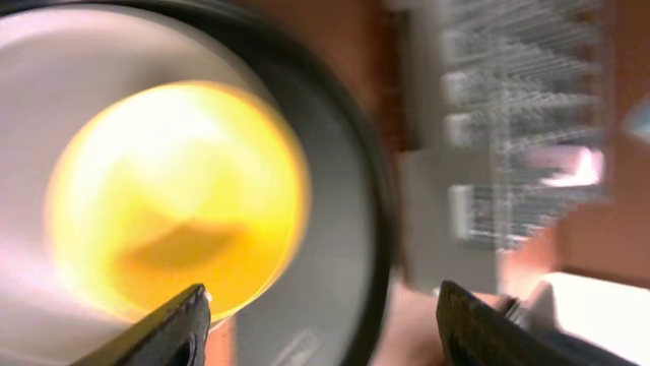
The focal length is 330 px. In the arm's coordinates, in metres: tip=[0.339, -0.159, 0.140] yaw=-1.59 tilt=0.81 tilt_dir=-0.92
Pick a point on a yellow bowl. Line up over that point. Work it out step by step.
Yellow bowl: pixel (177, 208)
Where the gripper would land: (180, 238)
Error right in the picture ≈ -0.002 m
Error up in the picture ≈ 0.019 m
Picture right, in the arm's axes = (cos(yaw), sin(yaw)) = (cos(-1.59), sin(-1.59)) = (-0.019, -1.000)
Picture up, in the arm's axes = (-sin(yaw), cos(yaw)) = (1.000, -0.019)
Move = error right * picture right + error up * picture up = -0.002 * (-0.019, -1.000) + 0.019 * (1.000, -0.019) = (0.019, 0.002) m
Target = tip + move = (0.339, -0.159) + (0.019, 0.002) = (0.358, -0.157) m
Distance to move = sqrt(0.019^2 + 0.002^2) = 0.019 m
Lined up already (within 0.02 m)? 0.019 < 0.02, so yes
